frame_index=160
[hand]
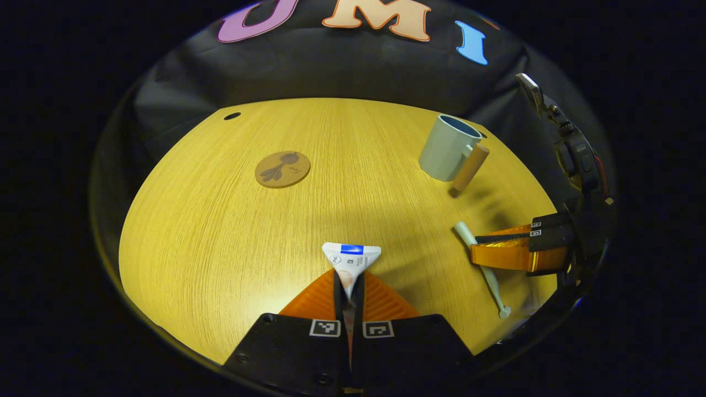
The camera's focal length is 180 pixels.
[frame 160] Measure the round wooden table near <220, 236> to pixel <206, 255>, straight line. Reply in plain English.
That's roughly 3.3 cm.
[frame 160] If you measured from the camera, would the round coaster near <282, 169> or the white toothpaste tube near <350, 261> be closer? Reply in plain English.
Looks like the white toothpaste tube.
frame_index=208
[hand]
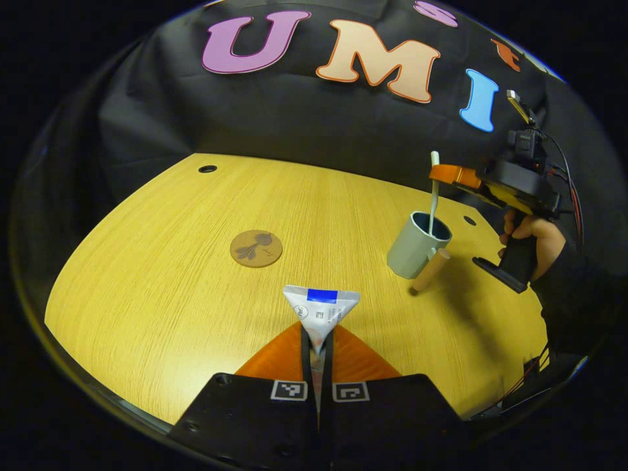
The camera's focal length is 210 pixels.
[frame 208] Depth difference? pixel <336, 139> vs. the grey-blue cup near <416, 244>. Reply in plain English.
Roughly 28.2 cm farther from the camera.
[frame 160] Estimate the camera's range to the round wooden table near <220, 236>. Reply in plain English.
The camera is 16.0 cm from the round wooden table near <220, 236>.
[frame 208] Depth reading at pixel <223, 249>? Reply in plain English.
That's 30.9 cm.
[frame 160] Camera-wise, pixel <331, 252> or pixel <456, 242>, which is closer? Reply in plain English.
Pixel <331, 252> is the nearer one.
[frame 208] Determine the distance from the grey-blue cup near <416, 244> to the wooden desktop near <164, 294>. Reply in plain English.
Approximately 36.5 cm.
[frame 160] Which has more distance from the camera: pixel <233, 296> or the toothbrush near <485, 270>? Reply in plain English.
The toothbrush near <485, 270>, I'd say.
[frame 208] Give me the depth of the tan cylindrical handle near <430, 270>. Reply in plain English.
24.6 cm or so.
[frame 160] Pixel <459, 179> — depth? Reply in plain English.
I'd estimate 20.7 cm.
